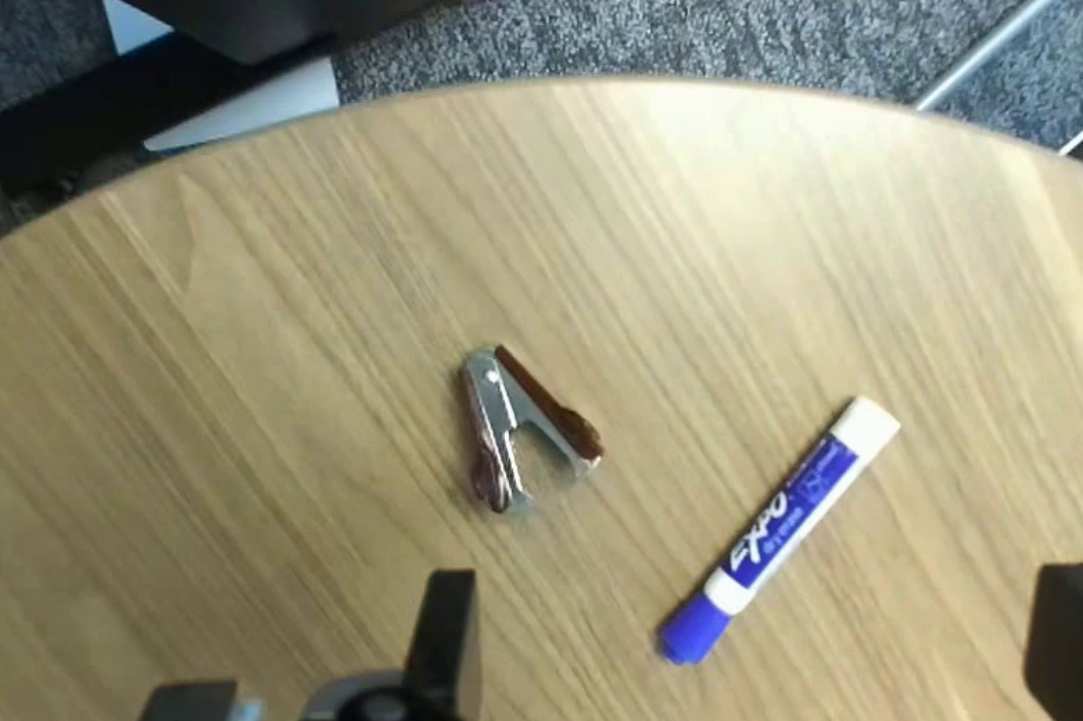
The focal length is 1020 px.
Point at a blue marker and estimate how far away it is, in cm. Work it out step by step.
Location: (864, 427)
Endpoints: (666, 658), (881, 409)
Size in the image = sqrt((881 - 666)^2 + (658 - 409)^2) = 329 px
Physical size ≈ 13.0 cm
Depth = focal length * physical size / size in the image = 1020 * 13.0 / 329 = 40.3 cm
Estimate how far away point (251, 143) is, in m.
0.357
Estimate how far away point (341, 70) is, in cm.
110.7
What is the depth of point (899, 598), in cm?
42.6
